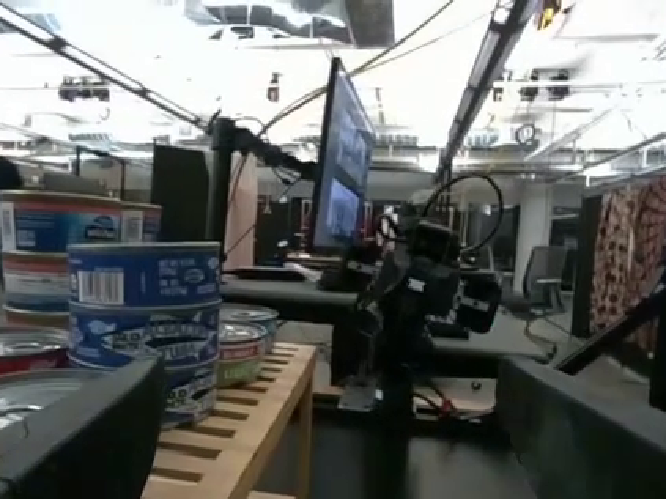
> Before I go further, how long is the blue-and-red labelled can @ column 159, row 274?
around 0.077 m
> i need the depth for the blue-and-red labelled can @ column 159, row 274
around 0.256 m
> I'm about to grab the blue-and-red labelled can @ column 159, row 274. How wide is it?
around 0.031 m
